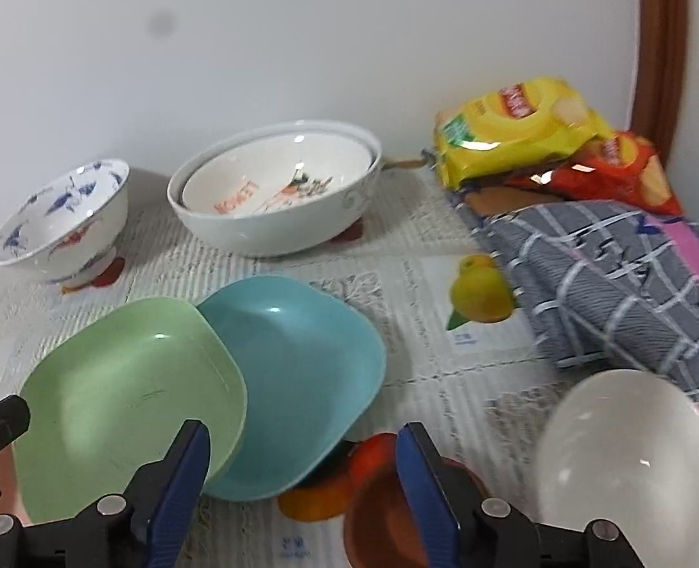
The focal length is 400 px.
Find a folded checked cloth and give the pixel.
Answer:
(628, 284)

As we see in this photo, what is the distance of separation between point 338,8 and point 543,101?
0.23 meters

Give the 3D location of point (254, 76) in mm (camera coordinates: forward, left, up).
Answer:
(381, 95, 229)

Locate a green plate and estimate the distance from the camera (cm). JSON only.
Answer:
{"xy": [131, 399], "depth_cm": 20.5}

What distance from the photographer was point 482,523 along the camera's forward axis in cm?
6.5

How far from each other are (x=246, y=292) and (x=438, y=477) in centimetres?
22.1

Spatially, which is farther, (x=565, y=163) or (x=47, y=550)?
(x=565, y=163)

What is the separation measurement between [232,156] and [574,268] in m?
0.34

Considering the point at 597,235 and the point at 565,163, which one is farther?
the point at 565,163

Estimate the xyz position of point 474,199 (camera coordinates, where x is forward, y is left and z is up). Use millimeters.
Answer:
(370, -123, 84)

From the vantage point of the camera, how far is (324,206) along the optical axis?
0.925ft

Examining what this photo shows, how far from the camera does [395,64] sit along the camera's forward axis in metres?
0.40

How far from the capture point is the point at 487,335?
26.3 centimetres

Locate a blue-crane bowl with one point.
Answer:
(63,229)

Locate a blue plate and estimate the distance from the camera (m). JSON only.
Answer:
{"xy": [301, 380], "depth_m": 0.240}

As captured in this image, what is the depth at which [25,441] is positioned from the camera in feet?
0.52

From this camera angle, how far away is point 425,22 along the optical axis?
36.6 centimetres

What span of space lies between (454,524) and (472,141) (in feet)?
1.16

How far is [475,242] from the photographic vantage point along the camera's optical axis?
0.34 meters

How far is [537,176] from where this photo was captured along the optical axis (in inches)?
14.41

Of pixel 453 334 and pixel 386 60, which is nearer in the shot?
pixel 453 334

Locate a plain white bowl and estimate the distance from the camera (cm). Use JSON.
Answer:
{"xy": [628, 470], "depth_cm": 17.8}
